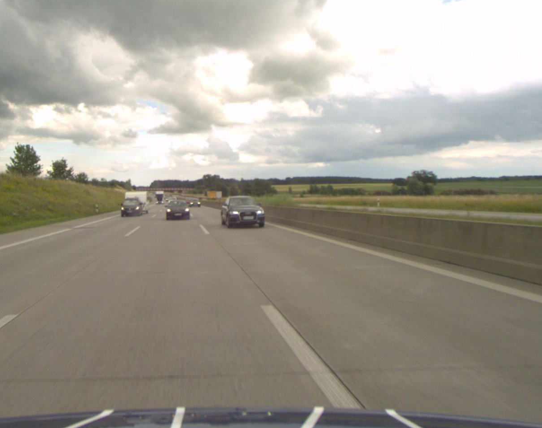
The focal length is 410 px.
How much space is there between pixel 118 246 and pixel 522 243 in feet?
36.7

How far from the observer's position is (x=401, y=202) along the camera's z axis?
182ft

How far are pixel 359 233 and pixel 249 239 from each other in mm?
3881

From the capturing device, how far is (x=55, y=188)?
52.3 metres

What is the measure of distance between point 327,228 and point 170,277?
30.3 ft

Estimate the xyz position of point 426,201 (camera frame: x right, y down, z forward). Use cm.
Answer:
(1692, -149, 5214)

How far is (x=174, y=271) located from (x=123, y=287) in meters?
1.78

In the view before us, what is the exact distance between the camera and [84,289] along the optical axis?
7135 millimetres

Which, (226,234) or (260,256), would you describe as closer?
(260,256)

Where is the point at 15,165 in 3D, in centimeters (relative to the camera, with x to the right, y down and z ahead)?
(-4452, -833, 6316)

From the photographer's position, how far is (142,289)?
723 cm

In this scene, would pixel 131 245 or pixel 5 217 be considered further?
pixel 5 217

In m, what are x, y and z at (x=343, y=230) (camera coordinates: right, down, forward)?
(2.29, 0.56, 15.18)

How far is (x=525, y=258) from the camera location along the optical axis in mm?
7838

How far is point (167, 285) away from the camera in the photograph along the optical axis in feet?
24.8

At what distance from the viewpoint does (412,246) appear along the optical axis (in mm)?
10979

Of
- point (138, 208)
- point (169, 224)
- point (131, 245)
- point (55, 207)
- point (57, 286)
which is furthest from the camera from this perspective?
point (55, 207)

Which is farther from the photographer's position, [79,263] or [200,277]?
[79,263]

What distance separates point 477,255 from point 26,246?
1392 centimetres

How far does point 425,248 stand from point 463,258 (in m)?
1.24

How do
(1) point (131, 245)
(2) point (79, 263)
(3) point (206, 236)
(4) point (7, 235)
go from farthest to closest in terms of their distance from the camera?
(4) point (7, 235), (3) point (206, 236), (1) point (131, 245), (2) point (79, 263)

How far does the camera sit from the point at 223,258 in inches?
432

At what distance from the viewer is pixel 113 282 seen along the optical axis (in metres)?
7.76
